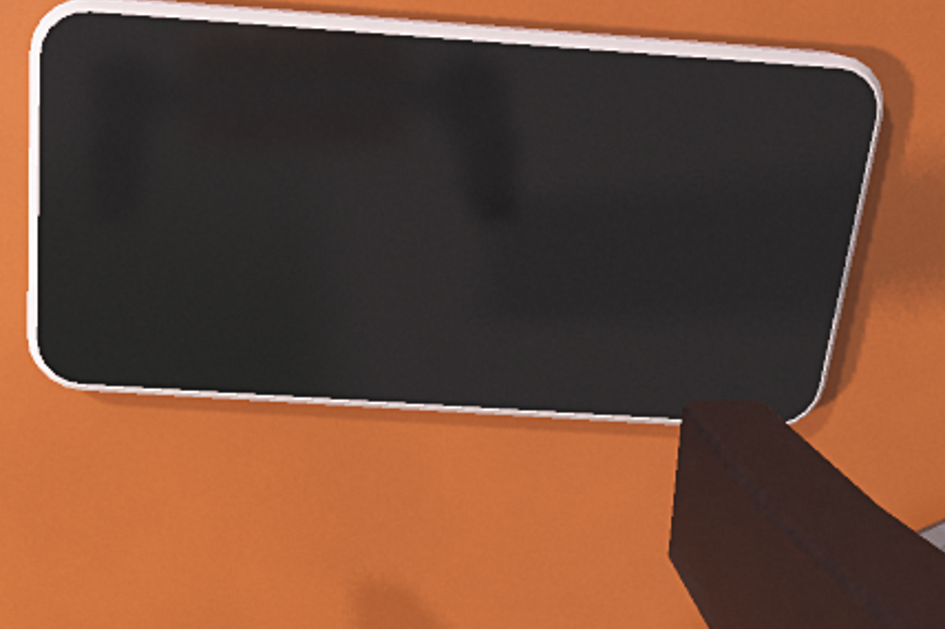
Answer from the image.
Along the approach direction, how far is the phone past the fingertips?
6.6 cm
Is the spot at pixel (325,332) within a radius of 20 cm around the gripper fingertips?
Yes
What is the lateral distance, with direction, from the gripper tips to the phone?
2.1 cm right
The spot at pixel (113,206): how far in front of the fingers, along the direction the hand points?
6.6 cm
L/R offset to the spot at pixel (113,206) from the tips?
3.4 cm left
As the gripper's camera sees it, which way, up or down, to aim at the phone?
Up
